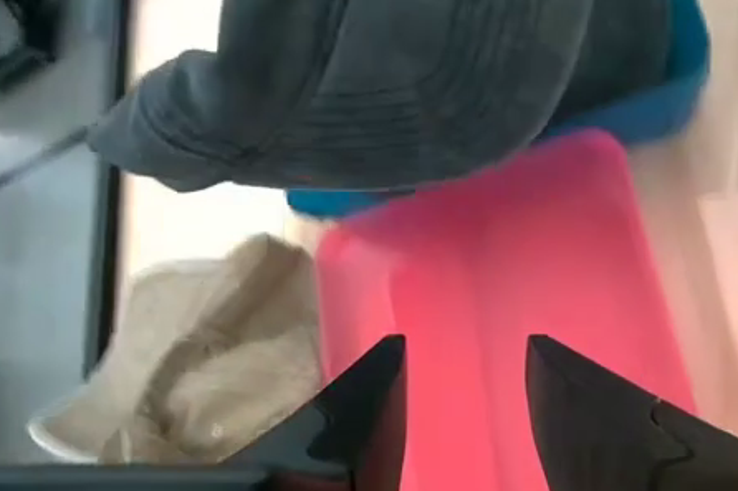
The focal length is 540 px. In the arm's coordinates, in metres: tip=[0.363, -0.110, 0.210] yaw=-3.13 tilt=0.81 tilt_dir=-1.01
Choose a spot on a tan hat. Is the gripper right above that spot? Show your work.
Tan hat: pixel (207, 372)
Going straight down, the gripper lands at: (632, 414)
Gap right in the image ≈ -0.273 m
Gap up in the image ≈ 0.033 m
Image right, in the arm's axes = (cos(yaw), sin(yaw)) = (cos(-3.13), sin(-3.13)) = (-1.000, -0.012)
Image up, in the arm's axes = (-sin(yaw), cos(yaw)) = (0.012, -1.000)
Move = gap right * image right + gap up * image up = -0.273 * (-1.000, -0.012) + 0.033 * (0.012, -1.000) = (0.273, -0.030) m
Target = tip + move = (0.363, -0.110) + (0.273, -0.030) = (0.636, -0.140) m
Distance to move = sqrt(0.273^2 + (-0.030)^2) = 0.275 m
Lined up (within 0.02 m)? 0.275 >= 0.02, so no
